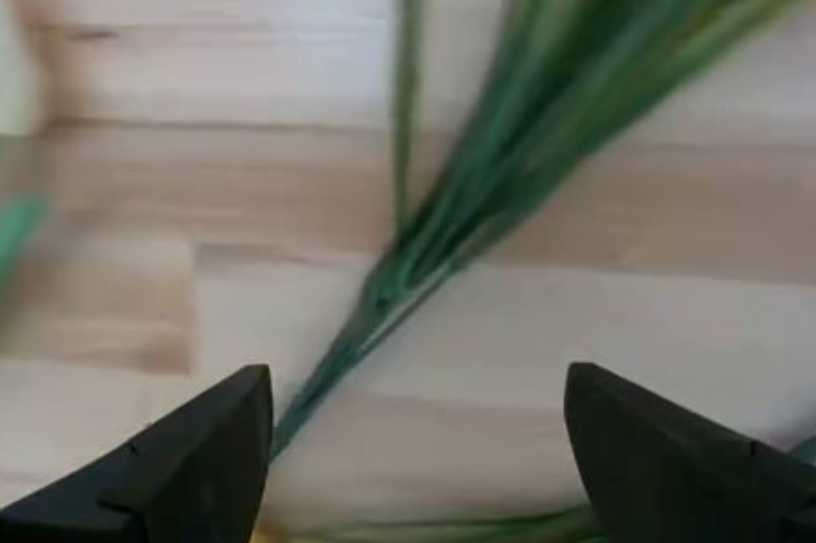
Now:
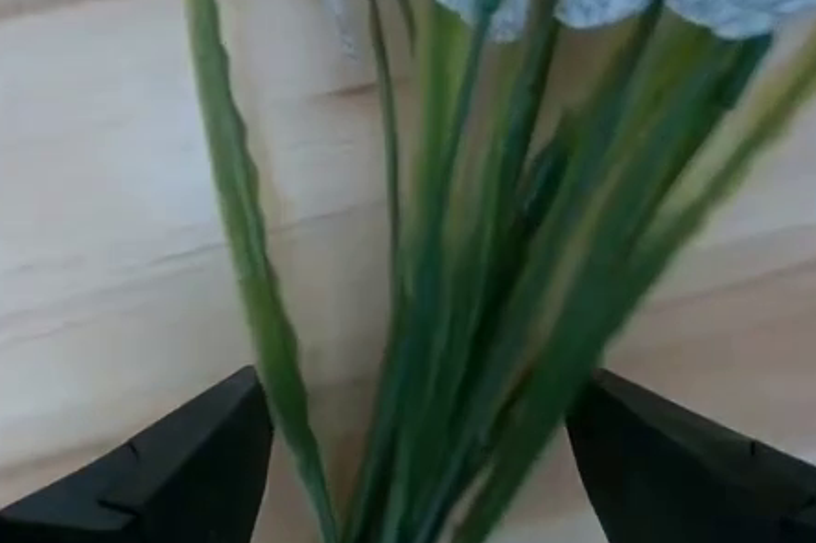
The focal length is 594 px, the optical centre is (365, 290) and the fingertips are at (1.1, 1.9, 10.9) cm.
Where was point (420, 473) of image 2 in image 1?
[464, 190]
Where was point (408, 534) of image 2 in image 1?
[443, 227]
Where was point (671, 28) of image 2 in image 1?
out of view
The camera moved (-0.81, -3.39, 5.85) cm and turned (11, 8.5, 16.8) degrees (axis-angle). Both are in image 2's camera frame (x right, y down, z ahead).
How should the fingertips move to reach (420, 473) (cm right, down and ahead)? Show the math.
Same point in image 1: (464, 190)
Lens distortion: small
Corrected for the turn = (464, 190) rotated by (-11, -8.5, -16.8) degrees = (359, 293)
Disparity in y = 293 - 473 = -180 px
Pixels from centre = 293 - 290 = 3 px
Depth = (focal length * move down - pixels from centre * move ahead) / disparity = (594 * (-3.39) - 3 * 5.85) / (-180) = (-2013.66 - 17.55) / (-180) = -2031.21 / (-180) = 11.3 cm
Right of the camera = (x - centre x) * depth / focal length = (420 - 365) * 11.3 / 594 = 1.0 cm
Down from the camera = (y - centre y) * depth / focal length = (473 - 290) * 11.3 / 594 = 3.5 cm
Offset = (right, down, depth) - fingertips = (1.0, 3.5, 11.3) - (1.1, 1.9, 10.9) = (-0.1, 1.6, 0.4) cm
Would closing now pinch that exact spot? maybe
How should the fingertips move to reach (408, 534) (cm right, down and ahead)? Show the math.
Same point in image 1: (443, 227)
Lens distortion: small
Corrected for the turn = (443, 227) rotated by (-11, -8.5, -16.8) degrees = (351, 333)
Disparity in y = 333 - 534 = -201 px
Pixels from centre = 333 - 290 = 43 px
Depth = (focal length * move down - pixels from centre * move ahead) / disparity = (594 * (-3.39) - 43 * 5.85) / (-201) = (-2013.66 - 251.55) / (-201) = -2265.21 / (-201) = 11.3 cm
Right of the camera = (x - centre x) * depth / focal length = (408 - 365) * 11.3 / 594 = 0.8 cm
Down from the camera = (y - centre y) * depth / focal length = (534 - 290) * 11.3 / 594 = 4.6 cm
Offset = (right, down, depth) - fingertips = (0.8, 4.6, 11.3) - (1.1, 1.9, 10.9) = (-0.3, 2.7, 0.4) cm
Would closing now pinch that exact spot? no
